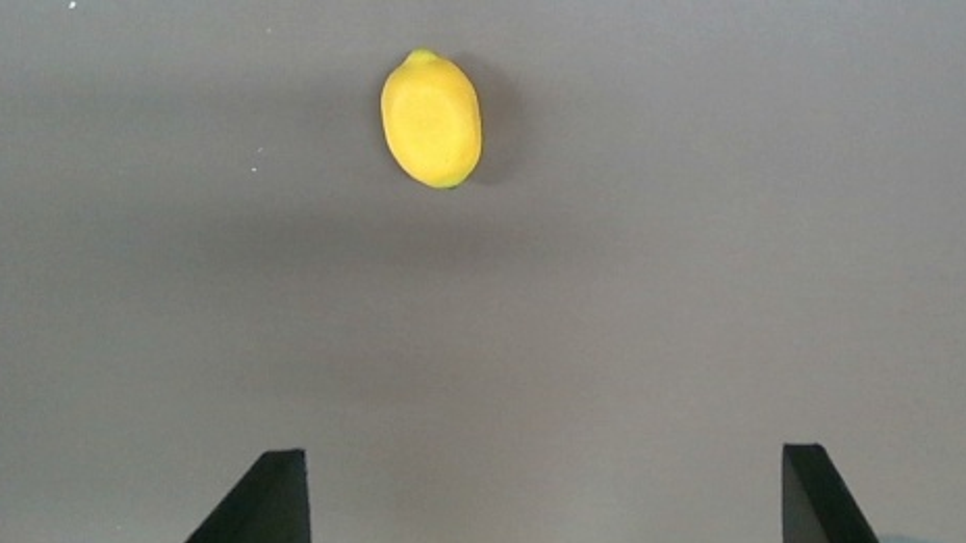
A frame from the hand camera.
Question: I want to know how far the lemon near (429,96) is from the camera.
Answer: 0.501 m

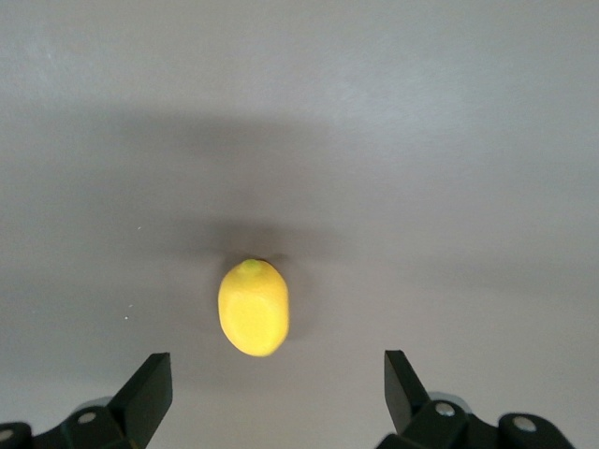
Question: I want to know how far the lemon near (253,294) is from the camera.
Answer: 0.292 m

